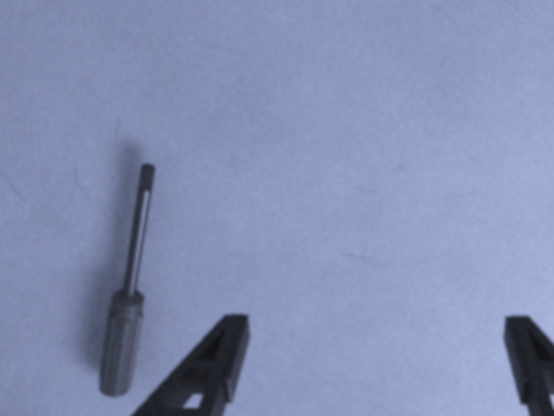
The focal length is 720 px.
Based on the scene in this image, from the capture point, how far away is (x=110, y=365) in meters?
0.333

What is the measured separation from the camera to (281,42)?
27.7 cm

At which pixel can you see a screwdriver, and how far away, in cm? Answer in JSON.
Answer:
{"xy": [127, 303], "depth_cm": 31.9}

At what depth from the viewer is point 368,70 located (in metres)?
0.278

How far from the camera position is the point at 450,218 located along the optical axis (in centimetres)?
30.1

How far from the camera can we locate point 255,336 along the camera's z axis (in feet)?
1.104

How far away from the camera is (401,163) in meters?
0.293
